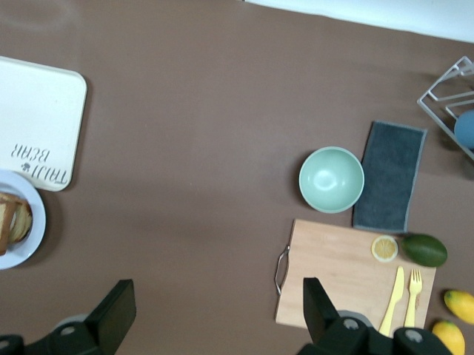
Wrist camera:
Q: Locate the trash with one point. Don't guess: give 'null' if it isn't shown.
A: null
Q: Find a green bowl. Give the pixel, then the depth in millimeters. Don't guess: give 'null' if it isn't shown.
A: <331, 180>, 619 mm
